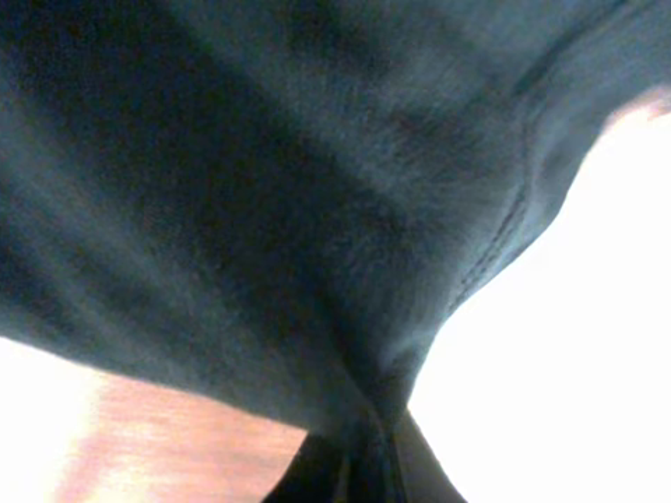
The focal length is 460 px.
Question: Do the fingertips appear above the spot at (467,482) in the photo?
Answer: Yes.

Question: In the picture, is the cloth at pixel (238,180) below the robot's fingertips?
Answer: No.

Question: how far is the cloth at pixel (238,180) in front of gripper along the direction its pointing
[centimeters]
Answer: It's 5.7 cm.

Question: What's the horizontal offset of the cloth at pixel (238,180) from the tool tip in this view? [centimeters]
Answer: 3.7 cm left, more or less.

